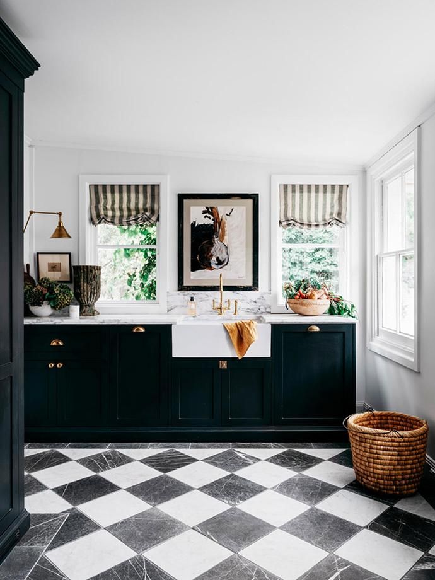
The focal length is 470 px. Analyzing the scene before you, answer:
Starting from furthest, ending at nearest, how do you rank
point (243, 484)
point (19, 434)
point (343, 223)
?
1. point (343, 223)
2. point (243, 484)
3. point (19, 434)

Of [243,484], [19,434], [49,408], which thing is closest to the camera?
[19,434]

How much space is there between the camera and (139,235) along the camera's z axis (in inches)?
178

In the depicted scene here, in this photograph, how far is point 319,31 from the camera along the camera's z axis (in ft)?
7.47

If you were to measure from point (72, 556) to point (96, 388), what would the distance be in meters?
1.68

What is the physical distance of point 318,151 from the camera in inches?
165

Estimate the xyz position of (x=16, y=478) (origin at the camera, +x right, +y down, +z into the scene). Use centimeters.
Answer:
(-100, 93, 233)

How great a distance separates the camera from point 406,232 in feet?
12.1

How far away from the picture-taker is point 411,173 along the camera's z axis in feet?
11.8

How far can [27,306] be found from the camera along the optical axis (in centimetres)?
412

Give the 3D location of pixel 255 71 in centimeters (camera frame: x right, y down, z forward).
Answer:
(22, -127, 274)

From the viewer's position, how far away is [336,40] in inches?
92.6

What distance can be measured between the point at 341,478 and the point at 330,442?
718mm

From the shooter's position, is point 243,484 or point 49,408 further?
point 49,408

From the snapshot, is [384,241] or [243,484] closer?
[243,484]

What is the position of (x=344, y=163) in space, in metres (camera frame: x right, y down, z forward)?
(1.20, -1.20, 4.47)

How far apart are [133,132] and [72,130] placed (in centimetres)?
52

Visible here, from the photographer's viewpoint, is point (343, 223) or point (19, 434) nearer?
point (19, 434)

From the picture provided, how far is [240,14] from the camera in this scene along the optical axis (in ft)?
7.06

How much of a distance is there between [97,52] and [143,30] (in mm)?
376

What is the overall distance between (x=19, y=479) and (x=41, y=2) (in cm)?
226

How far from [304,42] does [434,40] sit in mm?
631

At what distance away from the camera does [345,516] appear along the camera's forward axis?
2.60 meters
